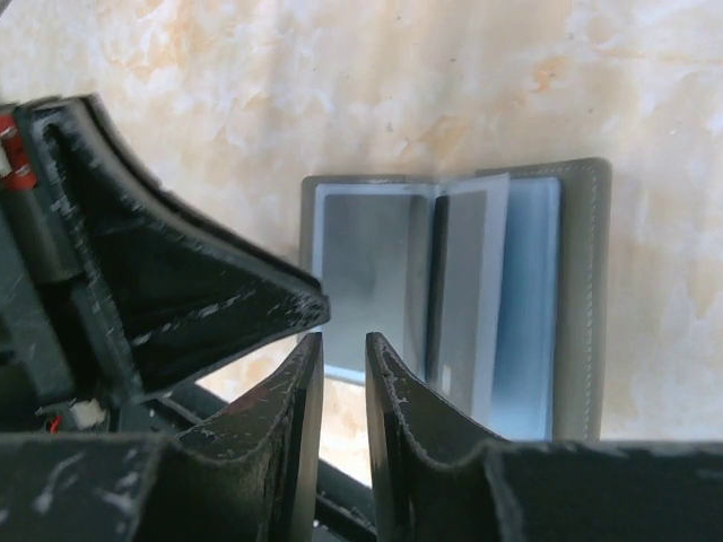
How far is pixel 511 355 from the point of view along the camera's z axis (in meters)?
0.166

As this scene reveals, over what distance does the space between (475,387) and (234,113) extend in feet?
0.691

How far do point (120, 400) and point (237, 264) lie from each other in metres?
0.061

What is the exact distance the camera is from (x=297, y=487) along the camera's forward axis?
0.072m

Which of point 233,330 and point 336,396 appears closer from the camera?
point 233,330

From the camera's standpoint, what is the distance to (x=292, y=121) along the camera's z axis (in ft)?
0.862

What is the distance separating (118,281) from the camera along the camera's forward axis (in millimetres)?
160

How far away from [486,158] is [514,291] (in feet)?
0.247

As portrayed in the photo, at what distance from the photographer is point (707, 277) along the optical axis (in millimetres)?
172

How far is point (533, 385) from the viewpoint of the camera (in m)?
0.165

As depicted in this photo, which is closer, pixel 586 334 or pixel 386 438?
pixel 386 438

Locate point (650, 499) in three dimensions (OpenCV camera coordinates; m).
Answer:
(0.018, 0.015, 0.031)

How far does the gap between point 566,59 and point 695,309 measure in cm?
10.6

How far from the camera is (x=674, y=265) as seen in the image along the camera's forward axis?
0.176 meters

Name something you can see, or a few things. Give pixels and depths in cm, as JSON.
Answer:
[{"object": "open grey folding card holder", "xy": [586, 294], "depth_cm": 16.1}]

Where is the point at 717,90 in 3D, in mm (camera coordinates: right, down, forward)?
(123, -62, 167)

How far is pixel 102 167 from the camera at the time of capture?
0.461ft
